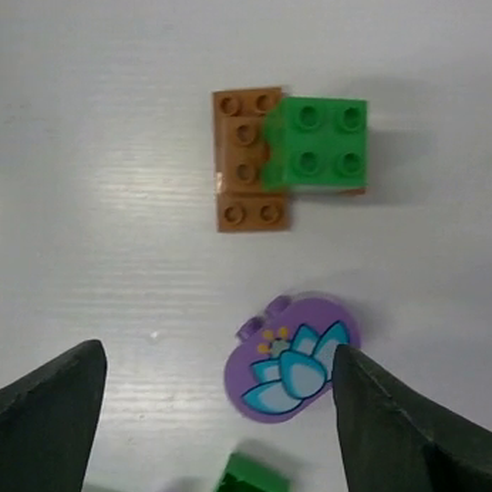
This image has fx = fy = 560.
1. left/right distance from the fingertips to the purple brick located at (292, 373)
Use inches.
Right 1.1 in
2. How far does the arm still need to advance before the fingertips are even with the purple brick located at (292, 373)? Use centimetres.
Approximately 4.2 cm
